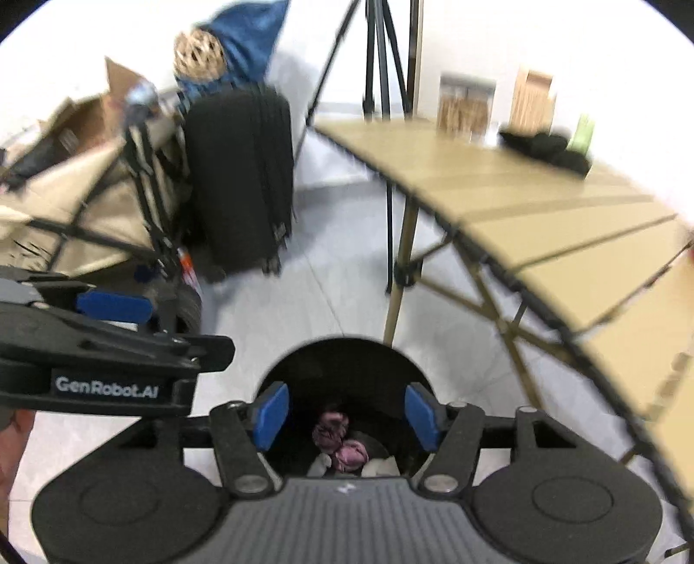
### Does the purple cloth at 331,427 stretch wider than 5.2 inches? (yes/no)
no

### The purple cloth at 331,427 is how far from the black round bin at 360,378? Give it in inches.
5.0 inches

